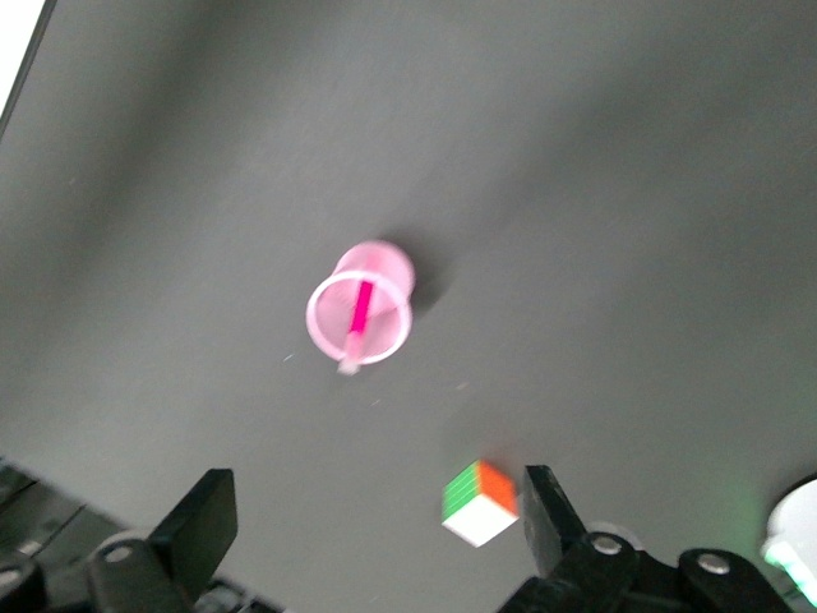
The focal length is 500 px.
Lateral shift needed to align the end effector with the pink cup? Left: 24 mm.
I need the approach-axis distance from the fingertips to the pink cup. 301 mm.
